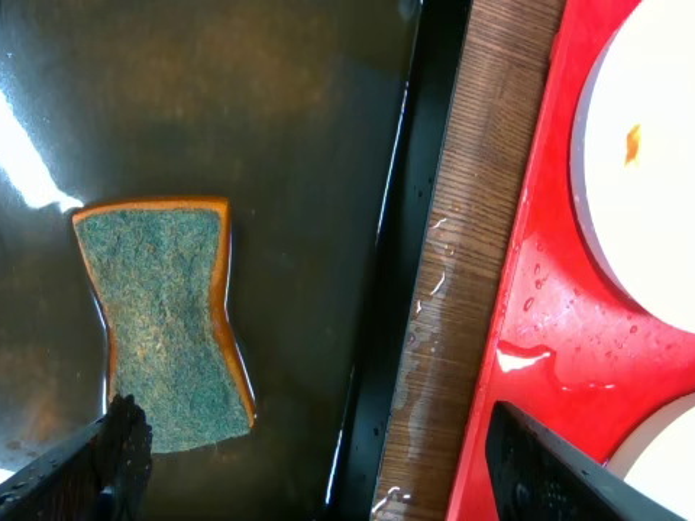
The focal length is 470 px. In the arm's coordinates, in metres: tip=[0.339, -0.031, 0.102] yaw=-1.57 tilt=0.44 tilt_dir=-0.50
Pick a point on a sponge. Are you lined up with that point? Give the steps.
Sponge: pixel (154, 243)
Where the gripper would land: (259, 321)
Gap right in the image ~ -0.040 m
Gap up in the image ~ 0.034 m
Image right, in the arm's axes = (cos(yaw), sin(yaw)) = (cos(-1.57), sin(-1.57)) = (0.001, -1.000)
Image up, in the arm's axes = (-sin(yaw), cos(yaw)) = (1.000, 0.001)
Move = gap right * image right + gap up * image up = -0.040 * (0.001, -1.000) + 0.034 * (1.000, 0.001) = (0.034, 0.040) m
Target = tip + move = (0.339, -0.031) + (0.034, 0.040) = (0.373, 0.009) m
Length of the move = sqrt(0.034**2 + 0.040**2) = 0.052 m
Lined up (within 0.02 m)? 0.052 >= 0.02, so no
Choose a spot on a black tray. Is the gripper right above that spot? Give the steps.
Black tray: pixel (58, 103)
Where the gripper would land: (259, 321)
Gap right in the image ~ -0.076 m
Gap up in the image ~ 0.087 m
Image right, in the arm's axes = (cos(yaw), sin(yaw)) = (cos(-1.57), sin(-1.57)) = (0.001, -1.000)
Image up, in the arm's axes = (-sin(yaw), cos(yaw)) = (1.000, 0.001)
Move = gap right * image right + gap up * image up = -0.076 * (0.001, -1.000) + 0.087 * (1.000, 0.001) = (0.087, 0.076) m
Target = tip + move = (0.339, -0.031) + (0.087, 0.076) = (0.426, 0.045) m
Length of the move = sqrt(0.087**2 + 0.076**2) = 0.116 m
Lined up (within 0.02 m)? 0.116 >= 0.02, so no
